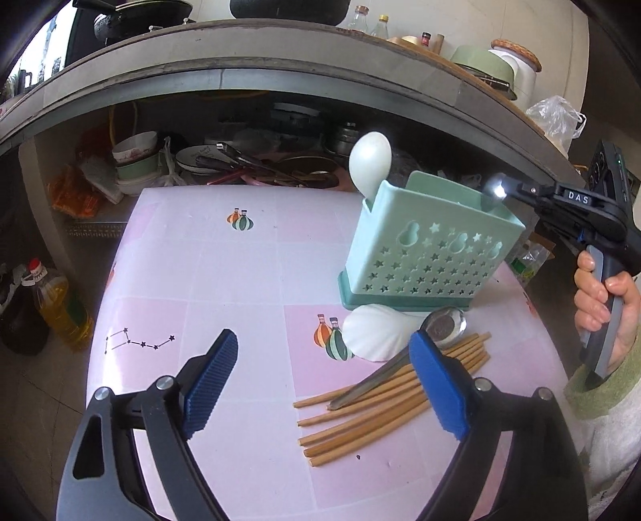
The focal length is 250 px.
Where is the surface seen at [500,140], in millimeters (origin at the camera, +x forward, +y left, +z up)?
(346, -363, 260)

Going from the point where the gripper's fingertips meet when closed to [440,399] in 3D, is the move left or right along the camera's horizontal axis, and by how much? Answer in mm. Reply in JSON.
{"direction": "right", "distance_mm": 46}

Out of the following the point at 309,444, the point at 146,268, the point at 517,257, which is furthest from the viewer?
the point at 517,257

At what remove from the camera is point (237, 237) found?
0.309m

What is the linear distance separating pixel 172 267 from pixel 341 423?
23.9 cm

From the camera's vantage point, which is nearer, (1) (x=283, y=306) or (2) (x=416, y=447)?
(2) (x=416, y=447)

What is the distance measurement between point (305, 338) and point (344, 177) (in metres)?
0.509

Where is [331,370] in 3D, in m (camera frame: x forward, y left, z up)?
(0.207, -0.009, -0.090)

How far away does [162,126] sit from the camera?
67.1cm

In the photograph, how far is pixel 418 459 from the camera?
0.151 meters

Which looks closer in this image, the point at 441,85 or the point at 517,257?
the point at 441,85

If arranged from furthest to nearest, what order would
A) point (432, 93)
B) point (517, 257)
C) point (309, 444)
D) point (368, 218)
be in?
point (517, 257) → point (432, 93) → point (368, 218) → point (309, 444)

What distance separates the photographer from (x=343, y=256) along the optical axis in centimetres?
32.3

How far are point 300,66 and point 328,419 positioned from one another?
16.01 inches

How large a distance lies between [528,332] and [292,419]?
0.376m

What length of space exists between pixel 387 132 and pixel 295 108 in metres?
0.331

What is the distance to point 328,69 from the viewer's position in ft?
0.844

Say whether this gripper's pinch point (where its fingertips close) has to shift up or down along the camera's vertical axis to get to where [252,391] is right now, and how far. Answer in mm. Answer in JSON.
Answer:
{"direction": "down", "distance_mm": 64}

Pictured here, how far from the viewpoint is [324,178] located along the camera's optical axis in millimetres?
622

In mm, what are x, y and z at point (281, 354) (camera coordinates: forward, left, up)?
(209, 36, -75)

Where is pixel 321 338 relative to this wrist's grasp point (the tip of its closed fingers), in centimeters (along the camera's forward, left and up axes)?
(9.9, -0.1, -3.1)

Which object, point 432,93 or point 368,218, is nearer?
point 368,218

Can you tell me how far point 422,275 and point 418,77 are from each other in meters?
0.299

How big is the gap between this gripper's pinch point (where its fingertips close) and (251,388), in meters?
0.097

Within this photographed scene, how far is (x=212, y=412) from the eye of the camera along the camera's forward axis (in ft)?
0.511

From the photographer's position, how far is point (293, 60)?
0.243 metres

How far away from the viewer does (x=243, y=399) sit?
17.1cm
